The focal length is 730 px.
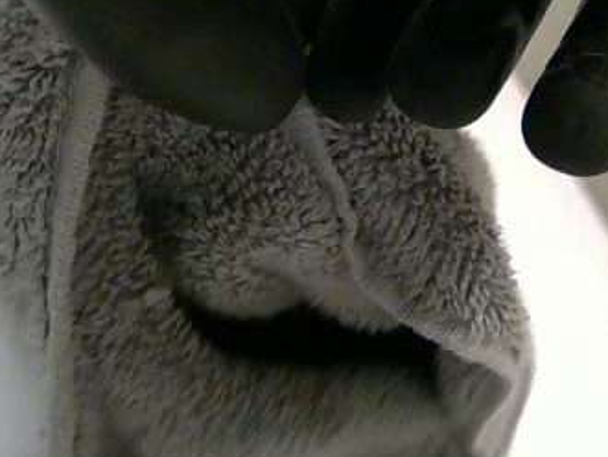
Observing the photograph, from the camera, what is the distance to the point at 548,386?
0.477m

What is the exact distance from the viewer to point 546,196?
2.151 feet

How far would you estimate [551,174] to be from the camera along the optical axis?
27.48 inches

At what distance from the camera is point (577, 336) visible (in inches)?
21.43

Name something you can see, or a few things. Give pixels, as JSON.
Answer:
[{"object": "towel", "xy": [299, 356]}]

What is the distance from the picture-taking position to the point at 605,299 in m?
0.618

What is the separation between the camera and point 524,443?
16.70 inches

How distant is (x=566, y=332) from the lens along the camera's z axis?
1.760ft
